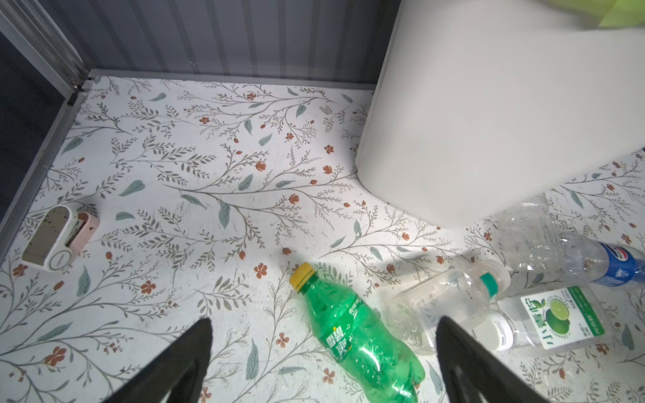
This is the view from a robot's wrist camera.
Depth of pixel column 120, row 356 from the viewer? That's 23.4 cm.
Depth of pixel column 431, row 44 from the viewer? That's 16.0 cm.
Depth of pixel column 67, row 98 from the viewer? That's 41.3 cm.
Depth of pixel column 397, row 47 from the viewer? That's 18.8 cm.
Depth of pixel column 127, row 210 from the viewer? That's 29.9 cm.
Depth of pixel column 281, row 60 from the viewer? That's 45.0 cm.
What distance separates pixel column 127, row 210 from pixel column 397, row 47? About 36.3 cm, straight-line.
